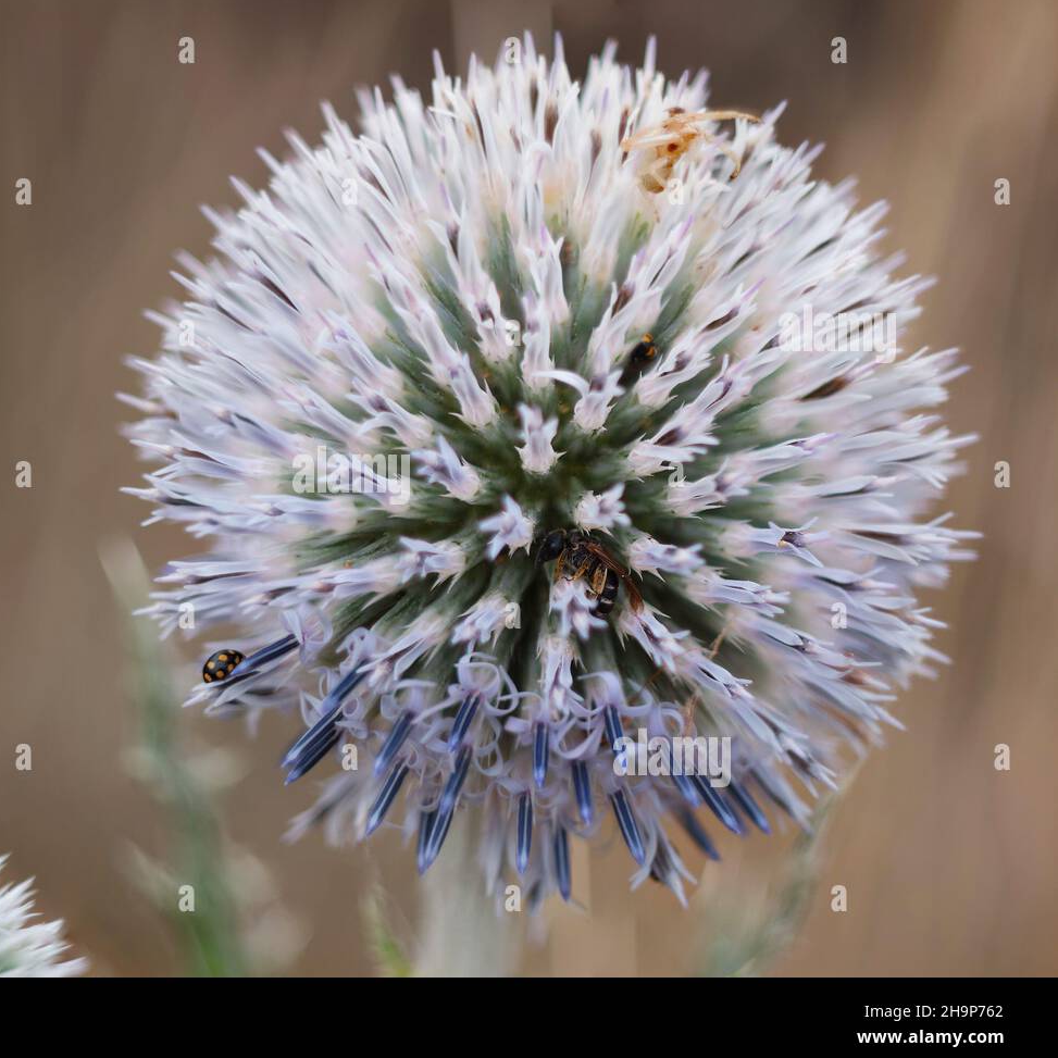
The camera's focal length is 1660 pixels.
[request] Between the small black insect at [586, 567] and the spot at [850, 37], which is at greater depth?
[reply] the spot at [850, 37]
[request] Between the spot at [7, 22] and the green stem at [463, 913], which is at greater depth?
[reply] the spot at [7, 22]
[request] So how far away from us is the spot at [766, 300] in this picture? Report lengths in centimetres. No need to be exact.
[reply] ~10 centimetres
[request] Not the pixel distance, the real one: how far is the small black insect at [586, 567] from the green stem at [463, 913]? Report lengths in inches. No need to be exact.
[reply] ~1 inch
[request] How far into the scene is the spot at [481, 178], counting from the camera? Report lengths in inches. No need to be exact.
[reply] ~4 inches
